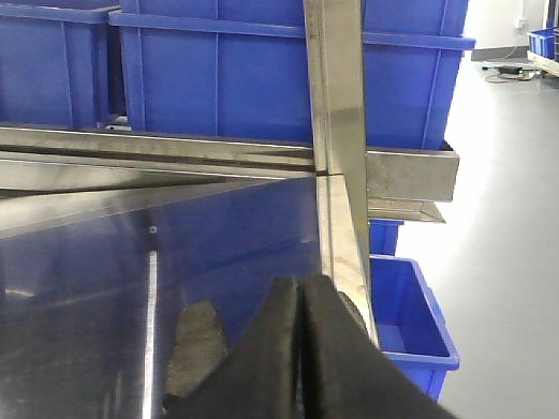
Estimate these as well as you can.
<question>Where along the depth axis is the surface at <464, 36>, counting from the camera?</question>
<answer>about 66.7 centimeters</answer>
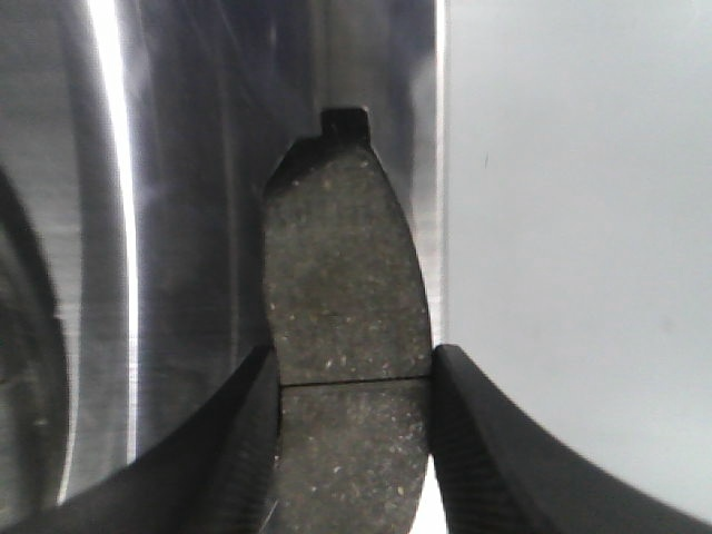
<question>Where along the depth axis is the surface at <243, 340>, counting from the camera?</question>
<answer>about 14.5 centimeters</answer>
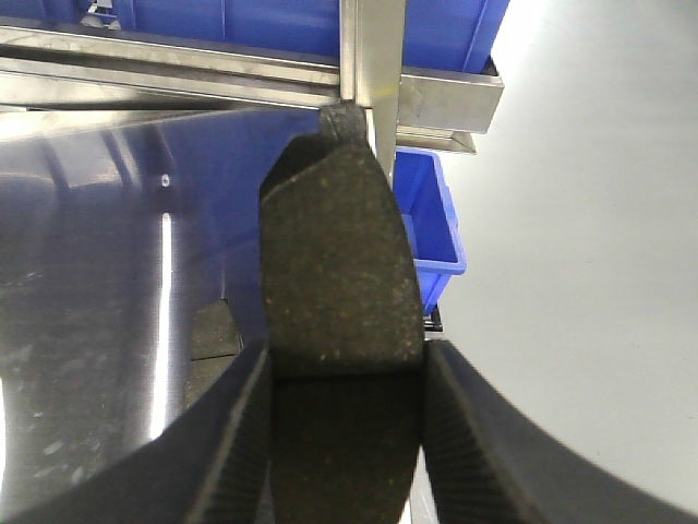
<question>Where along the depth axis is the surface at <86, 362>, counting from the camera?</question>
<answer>about 36.8 centimeters</answer>
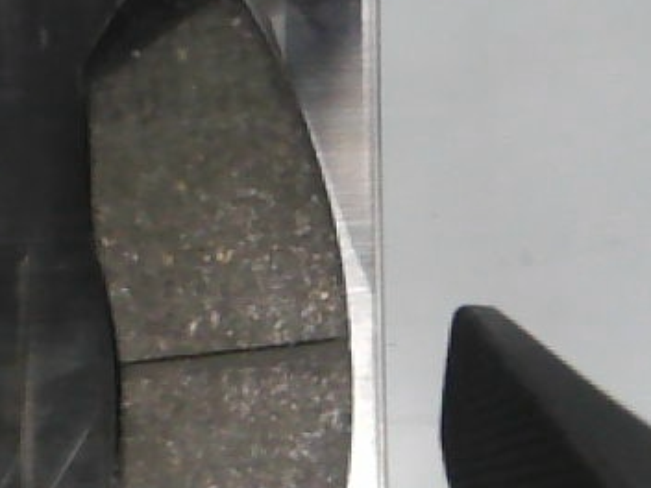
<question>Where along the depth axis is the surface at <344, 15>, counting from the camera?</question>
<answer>about 13.6 centimeters</answer>
